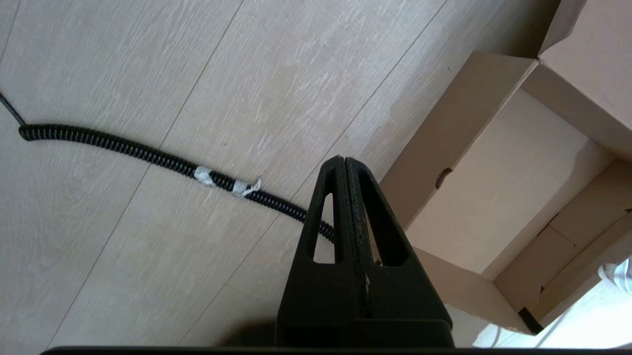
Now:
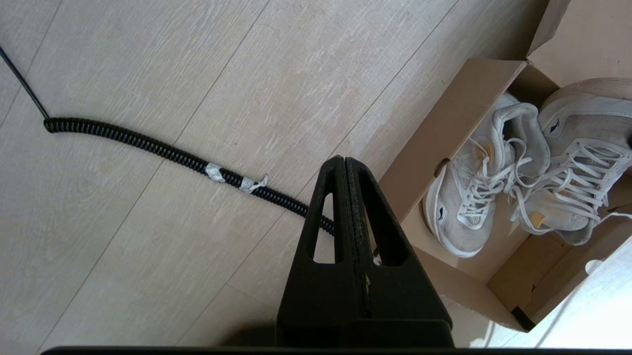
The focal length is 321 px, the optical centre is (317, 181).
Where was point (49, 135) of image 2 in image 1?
[27, 143]
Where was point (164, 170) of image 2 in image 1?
[152, 174]
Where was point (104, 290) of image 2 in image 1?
[104, 293]
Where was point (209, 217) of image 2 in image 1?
[203, 219]
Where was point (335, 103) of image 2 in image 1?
[330, 97]
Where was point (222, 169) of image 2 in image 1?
[212, 173]
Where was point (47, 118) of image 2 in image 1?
[23, 125]
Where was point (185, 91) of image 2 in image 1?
[167, 90]
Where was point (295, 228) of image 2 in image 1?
[292, 228]
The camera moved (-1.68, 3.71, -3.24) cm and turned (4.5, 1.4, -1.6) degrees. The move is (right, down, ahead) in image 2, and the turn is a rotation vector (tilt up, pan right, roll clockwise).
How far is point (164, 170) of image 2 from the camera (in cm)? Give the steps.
Same point in image 1: (152, 174)
Lens distortion: small
Without the rotation = (152, 174) rotated by (-4.5, -1.4, 1.6) degrees = (142, 195)
Parallax in y = 195 − 170 = 25 px
Pixels from centre = 195 − 181 = 14 px
Depth = (focal length × move down − pixels from centre × move ahead) ÷ parallax = (321 × 3.71 − 14 × (-3.24)) ÷ 25 = (1190.91 − (-45.36)) ÷ 25 = 1236.27 ÷ 25 = 49.5 cm
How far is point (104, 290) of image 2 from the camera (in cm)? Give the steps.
Same point in image 1: (104, 293)
Lens distortion: small
Without the rotation = (104, 293) rotated by (-4.5, -1.4, 1.6) degrees = (82, 318)
Parallax in y = 318 − 290 = 28 px
Pixels from centre = 318 − 181 = 137 px
Depth = (focal length × move down − pixels from centre × move ahead) ÷ parallax = (321 × 3.71 − 137 × (-3.24)) ÷ 28 = (1190.91 − (-443.88)) ÷ 28 = 1634.79 ÷ 28 = 58.4 cm
